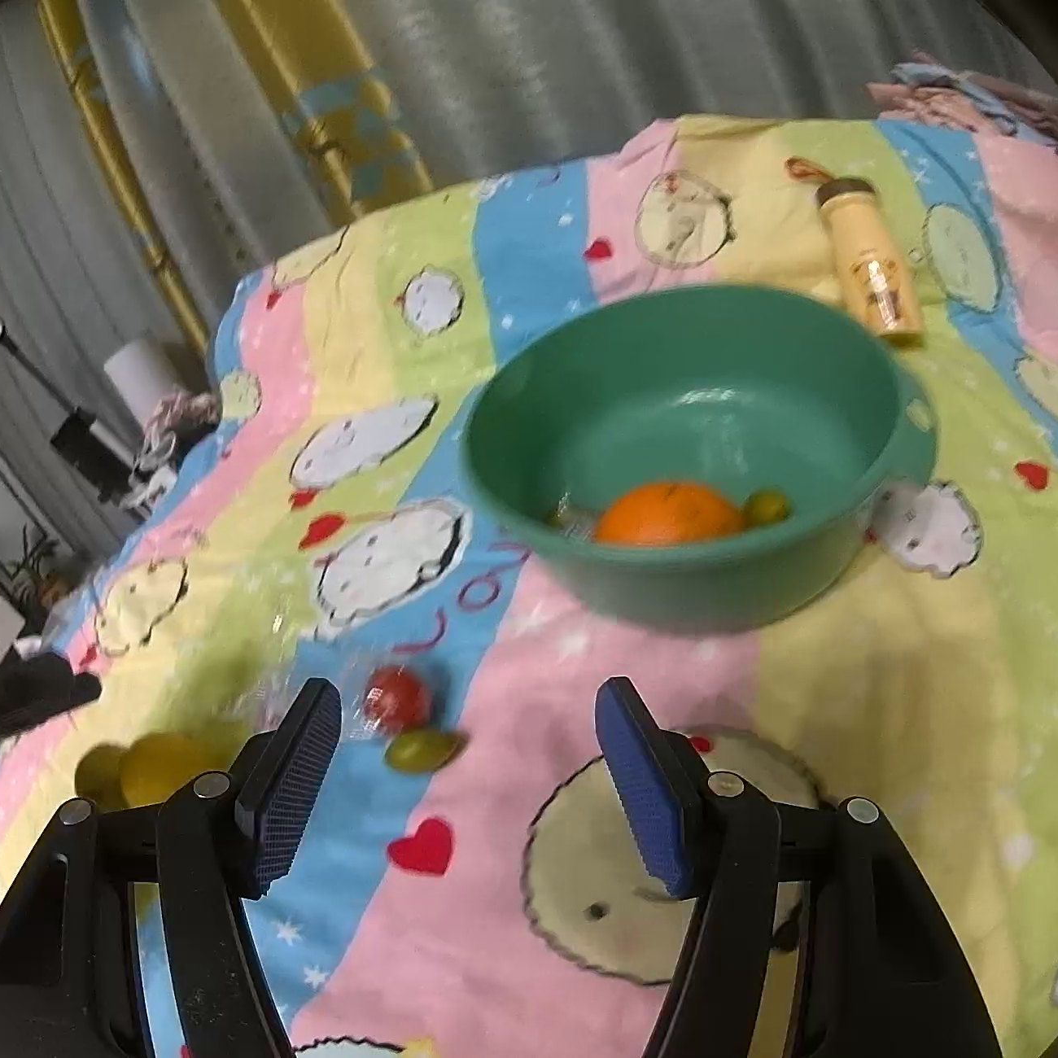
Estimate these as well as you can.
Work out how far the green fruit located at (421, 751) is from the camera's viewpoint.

The green fruit located at (421, 751) sits about 0.190 m away.

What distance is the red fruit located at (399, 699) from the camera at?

Around 0.202 m.

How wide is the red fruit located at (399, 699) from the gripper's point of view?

0.029 m wide.

